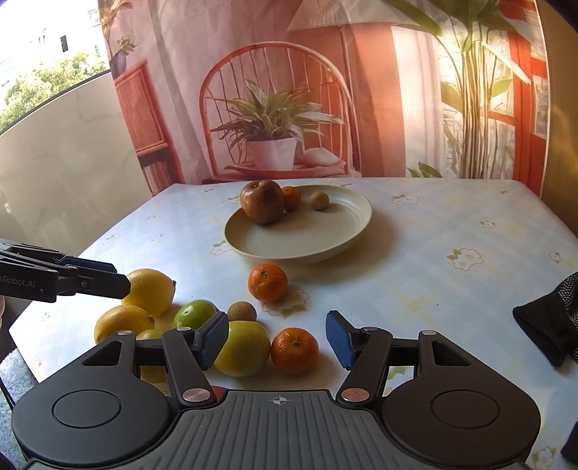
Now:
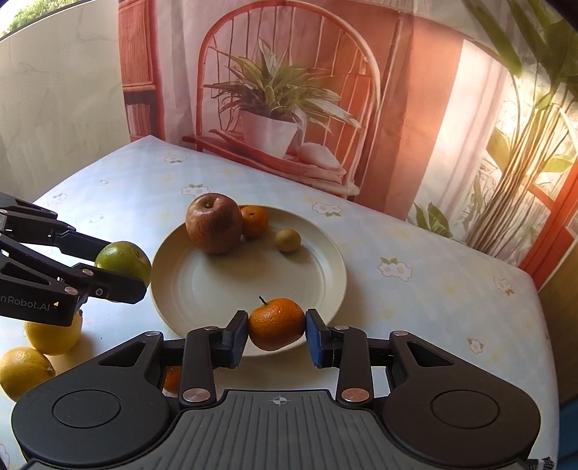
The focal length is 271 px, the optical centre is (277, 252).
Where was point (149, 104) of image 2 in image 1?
[164, 161]
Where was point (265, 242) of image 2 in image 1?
[302, 209]
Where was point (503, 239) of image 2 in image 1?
[489, 167]
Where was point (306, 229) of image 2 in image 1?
[330, 190]
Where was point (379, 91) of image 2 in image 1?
[347, 90]
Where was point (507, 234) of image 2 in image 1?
[489, 161]
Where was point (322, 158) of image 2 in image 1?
[323, 158]
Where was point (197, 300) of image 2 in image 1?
[265, 251]
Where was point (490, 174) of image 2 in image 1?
[453, 119]
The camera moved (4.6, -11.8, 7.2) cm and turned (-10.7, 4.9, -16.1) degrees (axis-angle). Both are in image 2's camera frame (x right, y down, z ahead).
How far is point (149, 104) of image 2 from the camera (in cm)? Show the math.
In image 1: (164, 161)
Lens distortion: too large to triangulate
Estimated depth: about 60.7 cm
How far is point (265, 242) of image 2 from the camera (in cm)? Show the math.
In image 1: (302, 209)
Lens distortion: small
With the camera's turn undone = (302, 209) rotated by (10.7, -4.9, 16.1) degrees = (298, 162)
Parallax in y = 162 - 242 = -80 px
Pixels from centre = 162 - 252 = -90 px
Depth = (focal length * move down - pixels from centre * move ahead) / parallax = (271 * (-11.8) - (-90) * 7.2) / (-80) = (-3197.8 - (-648)) / (-80) = -2549.8 / (-80) = 31.9 cm
